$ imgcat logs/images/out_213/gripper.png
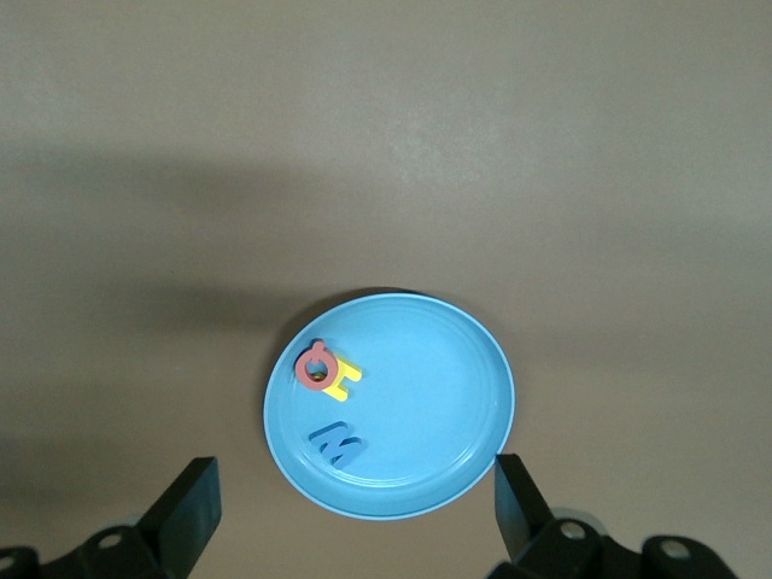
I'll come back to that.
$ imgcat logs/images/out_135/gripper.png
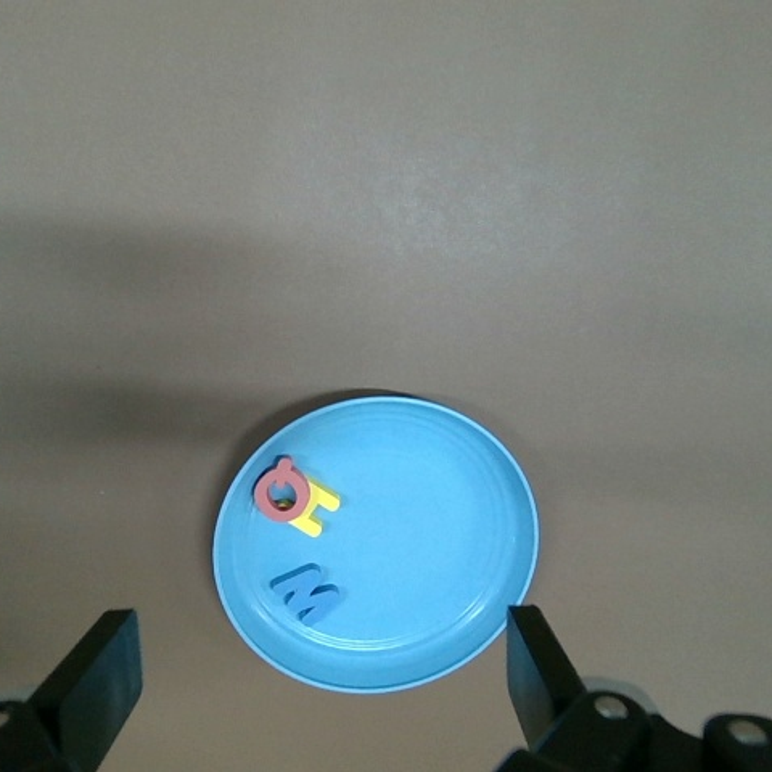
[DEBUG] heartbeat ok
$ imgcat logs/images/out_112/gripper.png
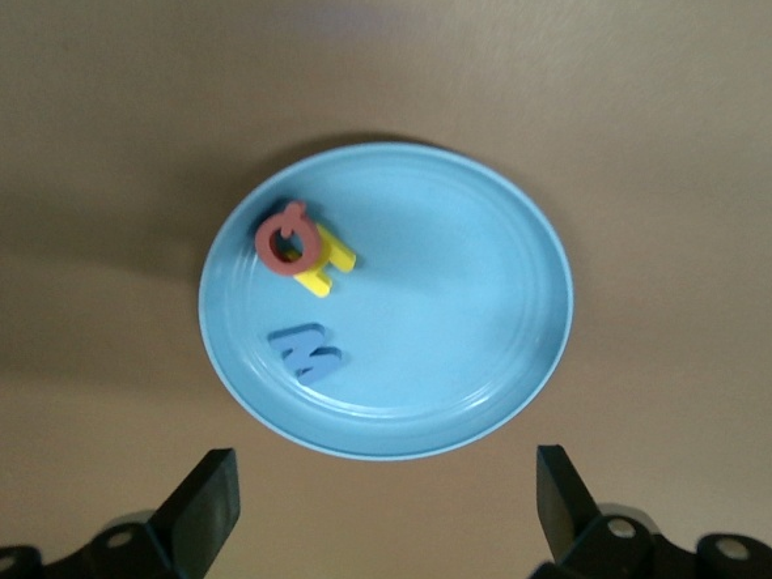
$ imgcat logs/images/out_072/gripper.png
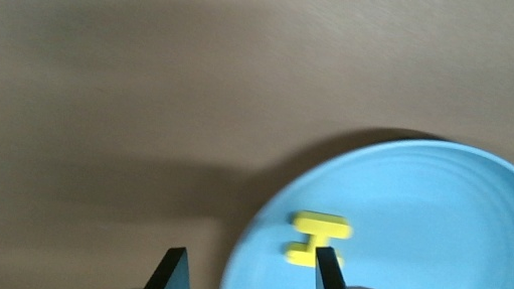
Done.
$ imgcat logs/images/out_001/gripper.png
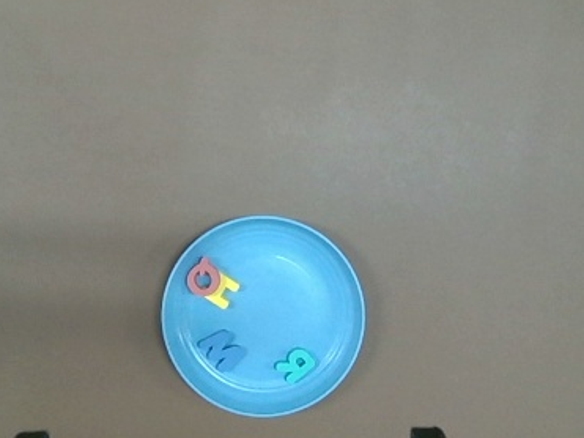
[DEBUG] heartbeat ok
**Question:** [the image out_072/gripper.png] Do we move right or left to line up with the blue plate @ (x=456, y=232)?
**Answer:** Right.

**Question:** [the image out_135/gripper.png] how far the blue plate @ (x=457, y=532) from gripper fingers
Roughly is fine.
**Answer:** Distance is 10 inches.

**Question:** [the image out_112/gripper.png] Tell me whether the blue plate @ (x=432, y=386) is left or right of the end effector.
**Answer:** From what I can see, right.

